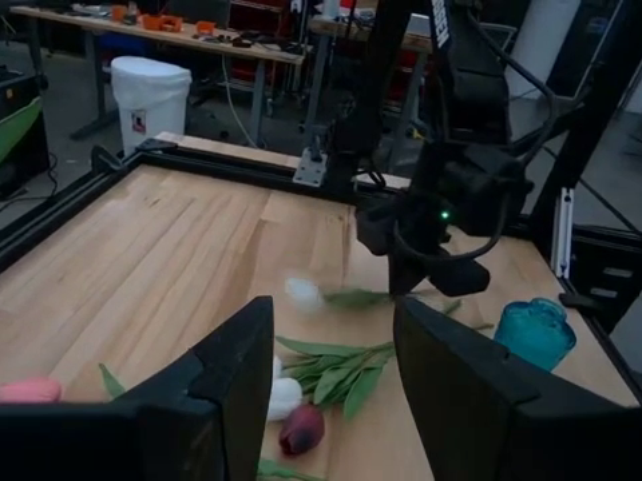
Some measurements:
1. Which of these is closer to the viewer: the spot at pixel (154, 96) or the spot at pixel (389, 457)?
The spot at pixel (389, 457)
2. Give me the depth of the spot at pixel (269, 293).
Roughly 53.7 cm
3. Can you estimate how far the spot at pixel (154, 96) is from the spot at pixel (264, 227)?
Roughly 217.6 cm
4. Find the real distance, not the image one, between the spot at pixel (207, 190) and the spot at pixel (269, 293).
Roughly 29.0 cm
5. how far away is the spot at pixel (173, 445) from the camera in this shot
Roughly 4.1 cm
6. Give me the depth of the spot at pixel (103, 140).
Roughly 300.1 cm
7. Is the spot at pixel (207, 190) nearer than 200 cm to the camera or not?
Yes
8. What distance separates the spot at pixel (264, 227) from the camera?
Roughly 67.1 cm
